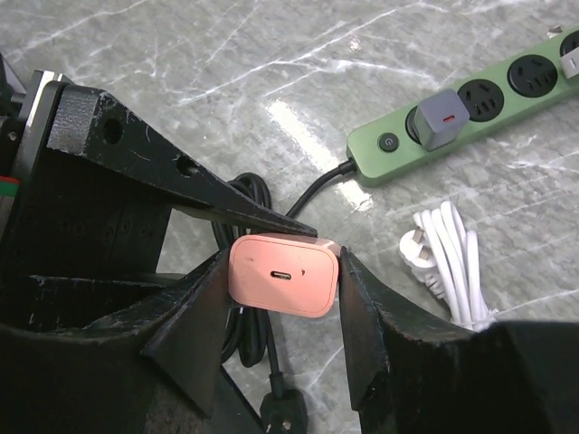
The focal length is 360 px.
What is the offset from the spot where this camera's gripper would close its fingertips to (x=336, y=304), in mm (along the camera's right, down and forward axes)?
(40, 58, 155)

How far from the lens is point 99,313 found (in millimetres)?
113

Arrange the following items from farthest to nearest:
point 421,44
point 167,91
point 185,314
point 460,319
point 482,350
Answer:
1. point 167,91
2. point 421,44
3. point 460,319
4. point 185,314
5. point 482,350

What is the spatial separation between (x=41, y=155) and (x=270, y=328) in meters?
0.23

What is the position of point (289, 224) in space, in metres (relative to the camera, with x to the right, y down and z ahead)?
(-0.003, 0.005, 0.171)

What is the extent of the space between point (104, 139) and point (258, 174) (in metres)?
0.23

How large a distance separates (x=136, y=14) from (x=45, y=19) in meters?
0.11

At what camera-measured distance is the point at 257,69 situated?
351 millimetres

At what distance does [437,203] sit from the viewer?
1.001 feet

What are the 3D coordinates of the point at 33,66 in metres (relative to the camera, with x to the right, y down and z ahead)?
(-0.294, -0.166, 0.392)

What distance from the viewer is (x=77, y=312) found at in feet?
0.35

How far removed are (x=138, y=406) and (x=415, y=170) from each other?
0.29 metres

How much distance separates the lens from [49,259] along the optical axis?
105mm

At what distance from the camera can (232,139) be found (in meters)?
0.34

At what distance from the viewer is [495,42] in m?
0.32

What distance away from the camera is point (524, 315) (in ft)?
0.92

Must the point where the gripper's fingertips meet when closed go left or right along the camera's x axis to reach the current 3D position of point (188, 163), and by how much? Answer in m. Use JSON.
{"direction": "left", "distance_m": 0.036}

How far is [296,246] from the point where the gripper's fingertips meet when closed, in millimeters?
18

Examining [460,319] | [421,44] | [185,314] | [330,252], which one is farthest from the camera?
[421,44]

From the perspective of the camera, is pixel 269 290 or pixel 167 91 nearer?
pixel 269 290

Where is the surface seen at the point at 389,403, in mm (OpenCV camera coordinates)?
(17, 34, 64)

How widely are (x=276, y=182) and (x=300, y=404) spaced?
189 mm

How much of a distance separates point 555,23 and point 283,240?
1.138 feet

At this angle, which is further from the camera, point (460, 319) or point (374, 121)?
point (374, 121)

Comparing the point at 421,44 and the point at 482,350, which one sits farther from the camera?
the point at 421,44

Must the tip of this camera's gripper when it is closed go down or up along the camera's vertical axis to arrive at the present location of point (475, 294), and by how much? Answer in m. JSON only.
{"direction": "down", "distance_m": 0.038}

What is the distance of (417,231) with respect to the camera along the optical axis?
27.8 cm
